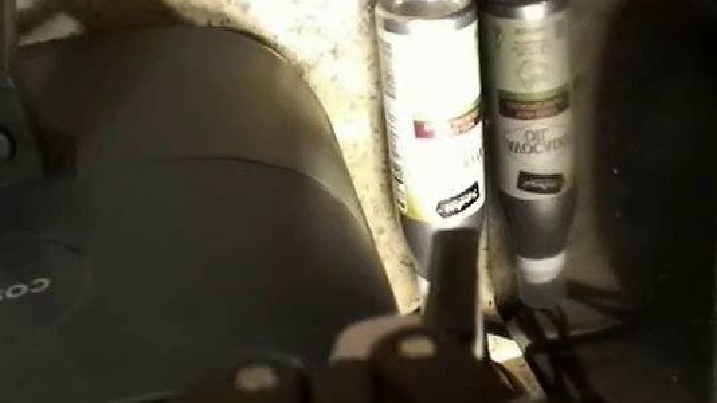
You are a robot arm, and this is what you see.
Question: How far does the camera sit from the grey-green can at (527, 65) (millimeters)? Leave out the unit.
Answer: 520

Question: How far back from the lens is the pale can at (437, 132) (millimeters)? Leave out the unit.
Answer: 528

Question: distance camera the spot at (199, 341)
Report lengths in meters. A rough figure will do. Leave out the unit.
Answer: 0.30

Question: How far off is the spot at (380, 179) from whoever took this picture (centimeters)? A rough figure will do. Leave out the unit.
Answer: 59

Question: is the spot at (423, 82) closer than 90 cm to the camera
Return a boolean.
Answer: true

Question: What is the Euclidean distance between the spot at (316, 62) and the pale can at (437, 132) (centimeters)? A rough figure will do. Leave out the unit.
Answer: 8

